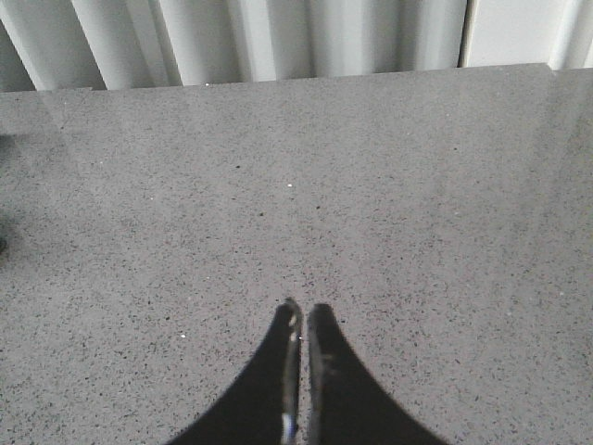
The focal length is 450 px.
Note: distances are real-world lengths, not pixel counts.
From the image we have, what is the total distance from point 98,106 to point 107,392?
1.533ft

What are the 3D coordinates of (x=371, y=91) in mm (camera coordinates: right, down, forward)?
(100, -170, 639)

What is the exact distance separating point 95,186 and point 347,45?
0.393 meters

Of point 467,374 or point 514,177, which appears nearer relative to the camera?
point 467,374

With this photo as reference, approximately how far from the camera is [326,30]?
25.71 inches

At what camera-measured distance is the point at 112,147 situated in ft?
1.943

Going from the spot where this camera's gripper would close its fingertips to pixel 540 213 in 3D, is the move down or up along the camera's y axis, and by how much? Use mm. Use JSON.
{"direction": "up", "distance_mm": 31}

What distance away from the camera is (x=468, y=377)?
329mm

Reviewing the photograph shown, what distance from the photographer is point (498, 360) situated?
337 mm

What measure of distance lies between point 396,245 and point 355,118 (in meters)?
0.226

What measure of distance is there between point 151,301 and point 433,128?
0.380 metres

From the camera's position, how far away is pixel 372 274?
40.5 cm

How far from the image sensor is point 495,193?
0.467m

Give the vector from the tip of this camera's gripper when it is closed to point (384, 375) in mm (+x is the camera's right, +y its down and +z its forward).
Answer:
(61, 88, 219)

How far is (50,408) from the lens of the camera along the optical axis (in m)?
0.341

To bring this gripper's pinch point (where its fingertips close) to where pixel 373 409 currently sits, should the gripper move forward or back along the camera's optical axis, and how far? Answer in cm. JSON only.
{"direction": "back", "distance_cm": 4.7}

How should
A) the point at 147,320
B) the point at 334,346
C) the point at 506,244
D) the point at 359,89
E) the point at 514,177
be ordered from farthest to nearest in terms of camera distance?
the point at 359,89 → the point at 514,177 → the point at 506,244 → the point at 147,320 → the point at 334,346

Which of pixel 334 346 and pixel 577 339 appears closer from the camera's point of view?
pixel 334 346

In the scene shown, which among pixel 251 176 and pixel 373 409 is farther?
pixel 251 176

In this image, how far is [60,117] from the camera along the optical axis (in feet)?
2.166

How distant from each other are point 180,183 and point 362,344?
0.288m

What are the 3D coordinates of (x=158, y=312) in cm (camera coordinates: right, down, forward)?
(-12.2, 8.7, 39.5)

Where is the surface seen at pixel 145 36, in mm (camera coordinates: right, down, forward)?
(-232, -264, 687)

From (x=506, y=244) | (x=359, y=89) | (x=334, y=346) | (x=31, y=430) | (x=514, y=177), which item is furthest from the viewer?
(x=359, y=89)

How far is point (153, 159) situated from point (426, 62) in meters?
0.412

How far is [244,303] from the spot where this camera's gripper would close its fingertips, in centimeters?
28.6

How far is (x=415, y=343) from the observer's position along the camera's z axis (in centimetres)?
35.3
